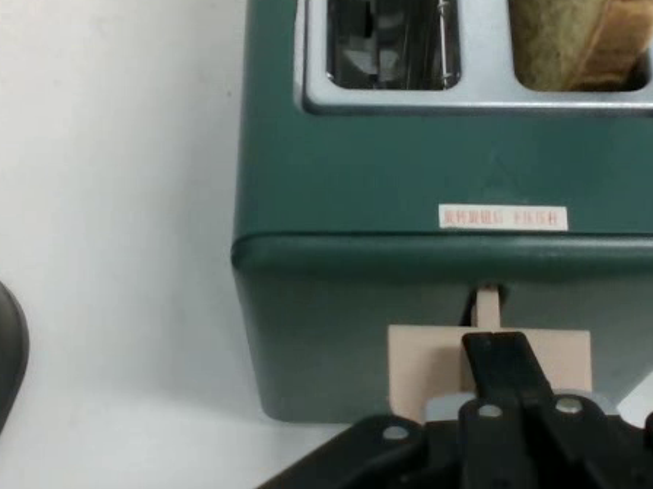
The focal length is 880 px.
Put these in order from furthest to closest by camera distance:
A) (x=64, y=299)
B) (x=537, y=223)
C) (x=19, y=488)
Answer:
(x=64, y=299) > (x=19, y=488) > (x=537, y=223)

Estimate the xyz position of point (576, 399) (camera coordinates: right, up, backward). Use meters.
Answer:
(0.044, -0.027, -0.154)

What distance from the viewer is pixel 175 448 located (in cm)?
33.9

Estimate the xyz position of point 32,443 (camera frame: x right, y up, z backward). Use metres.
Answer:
(-0.113, -0.077, -0.341)

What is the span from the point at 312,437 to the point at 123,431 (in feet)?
0.241

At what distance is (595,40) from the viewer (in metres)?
0.219

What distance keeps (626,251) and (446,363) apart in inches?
1.92

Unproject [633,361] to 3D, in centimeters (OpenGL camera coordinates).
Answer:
(9.1, -3.5, -26.0)

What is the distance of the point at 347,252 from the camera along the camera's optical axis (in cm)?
20.5

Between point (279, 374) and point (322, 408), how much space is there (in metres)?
0.043

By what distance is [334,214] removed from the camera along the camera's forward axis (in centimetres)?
20.7

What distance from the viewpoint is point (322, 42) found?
22.9cm

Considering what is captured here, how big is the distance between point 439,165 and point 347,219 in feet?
0.086

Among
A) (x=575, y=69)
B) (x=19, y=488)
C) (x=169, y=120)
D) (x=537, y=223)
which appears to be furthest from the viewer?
(x=169, y=120)

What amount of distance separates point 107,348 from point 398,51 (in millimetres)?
166

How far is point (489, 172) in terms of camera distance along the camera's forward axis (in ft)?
0.691

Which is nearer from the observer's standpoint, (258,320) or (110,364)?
(258,320)

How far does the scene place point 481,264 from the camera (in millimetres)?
204

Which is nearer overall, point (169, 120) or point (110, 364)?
point (110, 364)

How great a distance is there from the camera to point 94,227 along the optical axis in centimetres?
38.4

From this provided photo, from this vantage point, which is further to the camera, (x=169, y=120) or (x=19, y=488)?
(x=169, y=120)

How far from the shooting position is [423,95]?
221 millimetres

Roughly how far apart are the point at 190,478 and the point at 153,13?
228 mm
